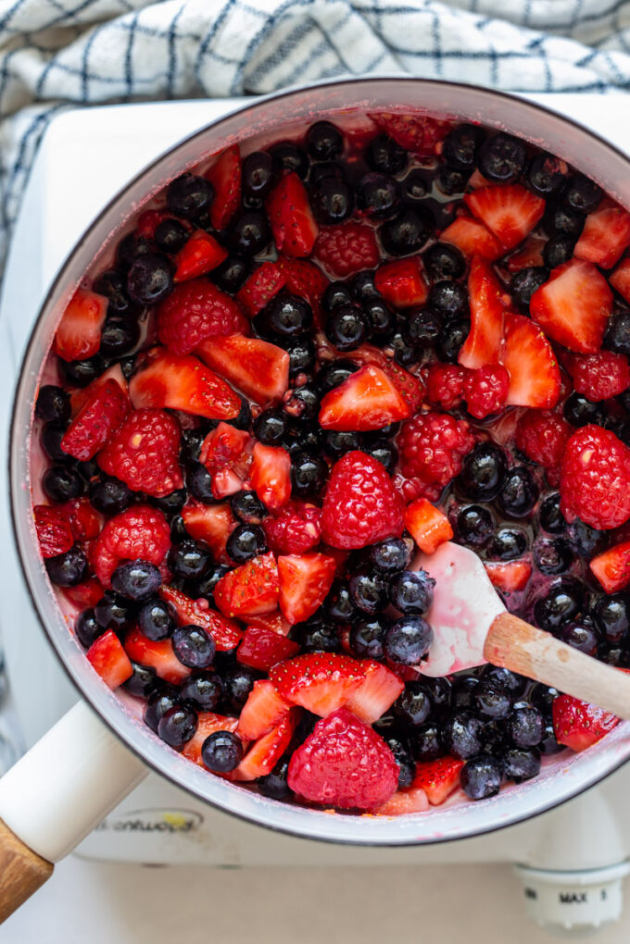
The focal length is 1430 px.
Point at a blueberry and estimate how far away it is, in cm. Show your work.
Pixel: (483, 472)
Endpoints: (475, 500), (491, 442)
Size in the image = sqrt((491 - 475)^2 + (500 - 442)^2) = 60 px
Actual size ≈ 1.5 cm
Depth = focal length * actual size / size in the image = 1430 * 1.5 / 60 = 35.8 cm
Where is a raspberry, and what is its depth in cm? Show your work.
Pixel: (344, 764)
Endpoints: (294, 753), (397, 776)
Size in the image = sqrt((397 - 294)^2 + (776 - 753)^2) = 106 px
Actual size ≈ 2.5 cm
Depth = focal length * actual size / size in the image = 1430 * 2.5 / 106 = 33.7 cm
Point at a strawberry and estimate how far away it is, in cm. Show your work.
Pixel: (483, 317)
Endpoints: (481, 366), (485, 262)
Size in the image = sqrt((485 - 481)^2 + (366 - 262)^2) = 104 px
Actual size ≈ 2.7 cm
Depth = focal length * actual size / size in the image = 1430 * 2.7 / 104 = 37.1 cm
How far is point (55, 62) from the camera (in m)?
0.379
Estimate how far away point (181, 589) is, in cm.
36.8
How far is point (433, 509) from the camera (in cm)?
36.6
